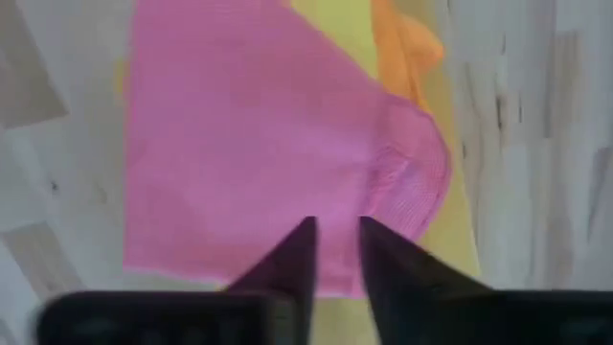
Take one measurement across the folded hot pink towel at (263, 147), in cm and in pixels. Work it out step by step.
Physical size ≈ 15.6 cm
Edge pixels: (127, 144), (447, 152)
Size in pixels = √((447 - 127)² + (152 - 144)²) = 320 px
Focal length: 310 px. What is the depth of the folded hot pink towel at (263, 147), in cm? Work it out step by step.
Distance from the camera = focal length × physical size / size in pixels = 310 × 15.6 / 320 = 15.1 cm
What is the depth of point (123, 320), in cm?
3.6
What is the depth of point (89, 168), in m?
0.241
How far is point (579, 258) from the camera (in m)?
0.337
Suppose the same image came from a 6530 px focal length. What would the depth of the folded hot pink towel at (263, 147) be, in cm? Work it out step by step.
Distance from the camera = focal length × physical size / size in pixels = 6530 × 15.6 / 320 = 318.3 cm
